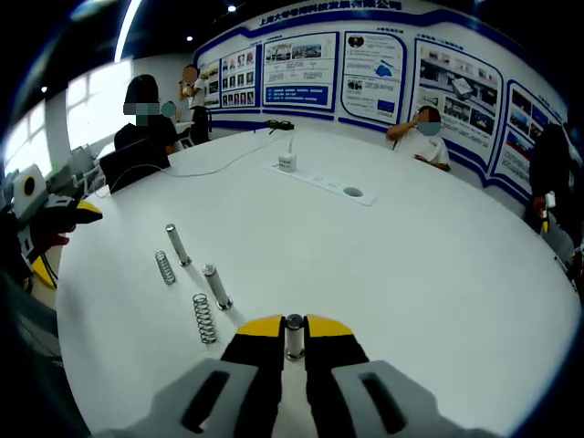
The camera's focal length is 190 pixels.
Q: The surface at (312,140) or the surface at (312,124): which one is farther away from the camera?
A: the surface at (312,124)
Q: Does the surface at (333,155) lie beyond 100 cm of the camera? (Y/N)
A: N
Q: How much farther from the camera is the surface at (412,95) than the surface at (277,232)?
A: 100 cm
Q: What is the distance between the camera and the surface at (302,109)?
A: 214 cm
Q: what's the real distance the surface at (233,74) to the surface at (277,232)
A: 359 cm
